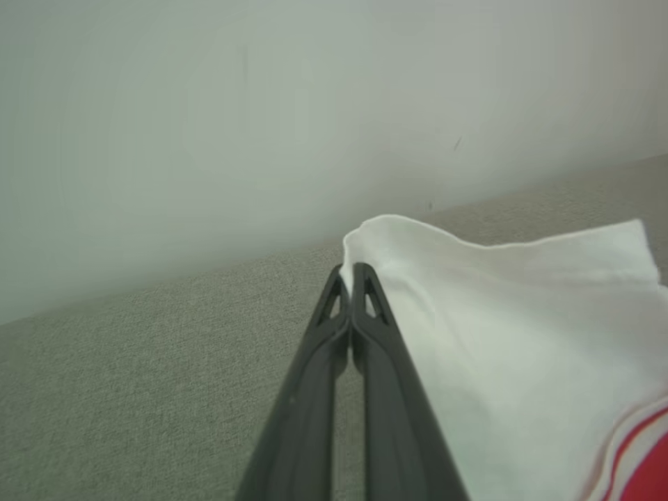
How far into the scene is pixel (180,475), counting from the camera? Roughly is fine. Answer: Somewhere near 0.15 m.
Going by depth from the camera, is pixel (384,50) the nearer one relative to pixel (642,88)? (yes/no) Answer: Yes.
What's the range from the camera to pixel (81,261)? Roughly is fine. Answer: The camera is 0.37 m from pixel (81,261).
